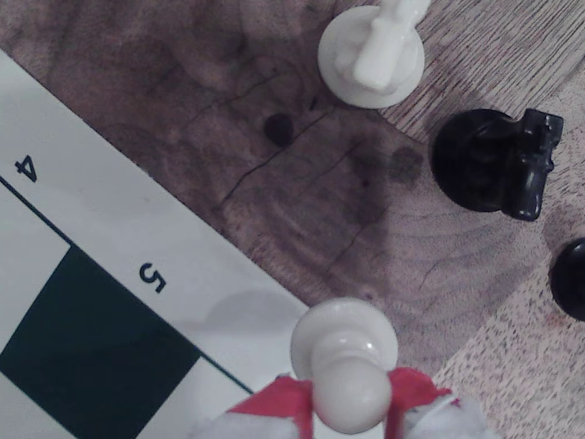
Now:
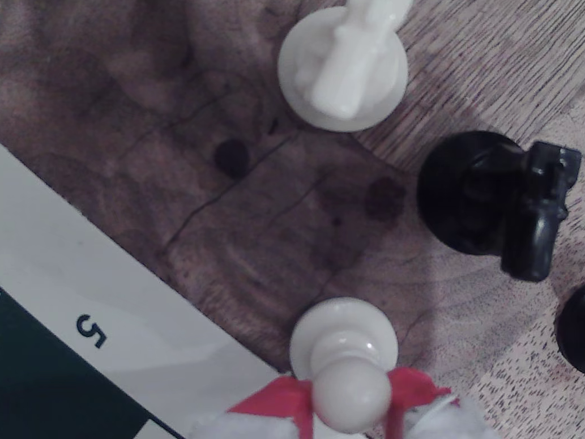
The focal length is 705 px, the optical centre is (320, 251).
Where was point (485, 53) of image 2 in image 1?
[488, 45]
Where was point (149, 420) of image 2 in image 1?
[201, 358]
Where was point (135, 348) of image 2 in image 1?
[192, 293]
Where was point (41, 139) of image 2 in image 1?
[112, 112]
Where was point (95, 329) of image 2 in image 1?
[156, 276]
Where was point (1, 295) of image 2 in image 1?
[71, 248]
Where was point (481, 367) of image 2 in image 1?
[486, 311]
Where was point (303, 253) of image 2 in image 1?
[337, 210]
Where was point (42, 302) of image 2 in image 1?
[109, 252]
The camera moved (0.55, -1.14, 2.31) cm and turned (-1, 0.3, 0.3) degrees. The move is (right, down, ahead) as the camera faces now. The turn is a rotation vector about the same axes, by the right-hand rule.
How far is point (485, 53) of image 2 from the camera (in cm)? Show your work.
Match in image 1: (488, 45)
Lens distortion: too large to triangulate
Estimated depth ≈ 11.7 cm
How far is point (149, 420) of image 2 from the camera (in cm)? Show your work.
Match in image 1: (201, 358)
Lens distortion: too large to triangulate
Estimated depth ≈ 12.4 cm
